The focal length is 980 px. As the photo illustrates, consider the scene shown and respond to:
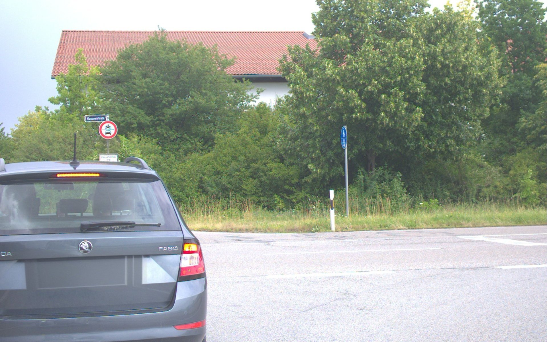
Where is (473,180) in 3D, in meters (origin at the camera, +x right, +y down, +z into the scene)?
(7.48, 0.47, 36.11)

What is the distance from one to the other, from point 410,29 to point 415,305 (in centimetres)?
2441

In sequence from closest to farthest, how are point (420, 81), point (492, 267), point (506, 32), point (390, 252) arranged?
point (492, 267) < point (390, 252) < point (420, 81) < point (506, 32)

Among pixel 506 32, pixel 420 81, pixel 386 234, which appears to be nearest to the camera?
pixel 386 234

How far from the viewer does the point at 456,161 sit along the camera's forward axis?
34328 millimetres

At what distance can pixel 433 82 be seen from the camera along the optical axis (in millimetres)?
32893

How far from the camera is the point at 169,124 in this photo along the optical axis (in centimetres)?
4256

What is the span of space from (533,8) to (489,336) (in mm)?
34087

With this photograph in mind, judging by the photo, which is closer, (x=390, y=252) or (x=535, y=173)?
(x=390, y=252)

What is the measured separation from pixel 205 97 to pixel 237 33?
2406 centimetres

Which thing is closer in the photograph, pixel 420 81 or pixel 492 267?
pixel 492 267

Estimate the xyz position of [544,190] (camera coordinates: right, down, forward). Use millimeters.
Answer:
(9261, 776, 33088)

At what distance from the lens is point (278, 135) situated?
119 feet

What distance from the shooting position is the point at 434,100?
32112 mm

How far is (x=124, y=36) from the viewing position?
58372 millimetres

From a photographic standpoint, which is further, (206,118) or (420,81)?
(206,118)

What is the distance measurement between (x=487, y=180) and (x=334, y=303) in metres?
28.0

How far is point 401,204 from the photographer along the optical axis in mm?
32257

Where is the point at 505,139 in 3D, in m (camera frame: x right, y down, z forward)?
(9.44, -1.11, 39.36)

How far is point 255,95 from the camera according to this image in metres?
40.9

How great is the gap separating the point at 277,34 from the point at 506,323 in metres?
52.9

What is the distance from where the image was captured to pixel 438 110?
107ft

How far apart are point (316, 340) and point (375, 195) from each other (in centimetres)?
2419
